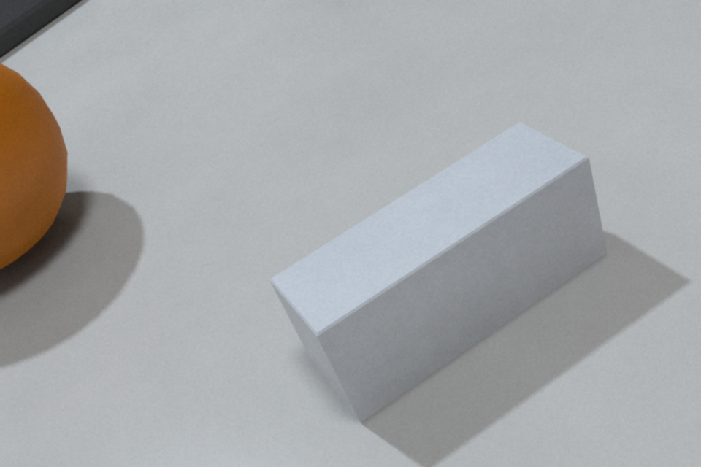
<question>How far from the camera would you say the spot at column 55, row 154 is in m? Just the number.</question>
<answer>0.275</answer>
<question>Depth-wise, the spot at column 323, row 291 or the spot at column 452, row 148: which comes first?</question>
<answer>spot at column 323, row 291</answer>
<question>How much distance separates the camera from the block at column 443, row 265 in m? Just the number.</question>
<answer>0.182</answer>
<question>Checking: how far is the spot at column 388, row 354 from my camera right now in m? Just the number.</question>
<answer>0.186</answer>
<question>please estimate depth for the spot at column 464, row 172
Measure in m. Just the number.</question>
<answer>0.199</answer>
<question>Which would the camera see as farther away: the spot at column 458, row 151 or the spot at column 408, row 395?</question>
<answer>spot at column 458, row 151</answer>
